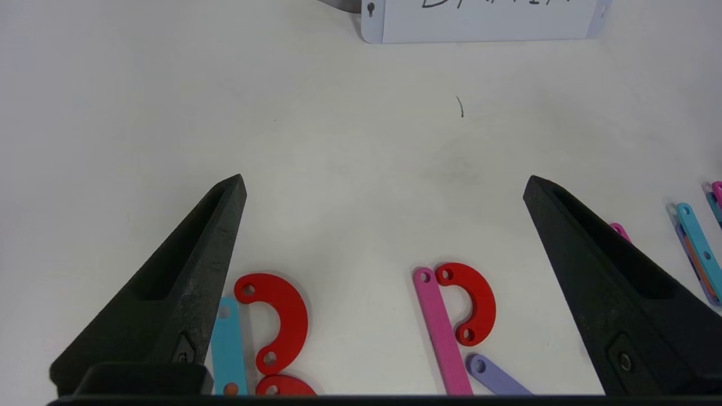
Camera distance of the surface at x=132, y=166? About 11.3in.
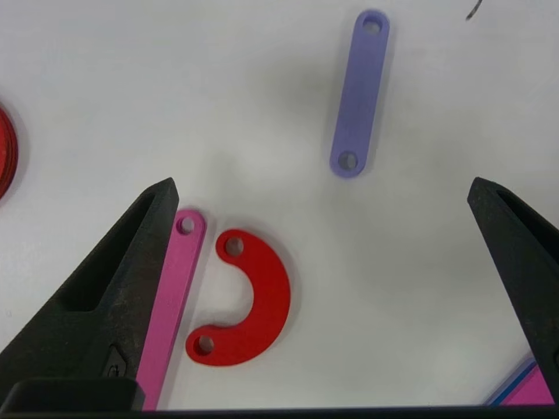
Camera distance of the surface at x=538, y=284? About 3.3in.
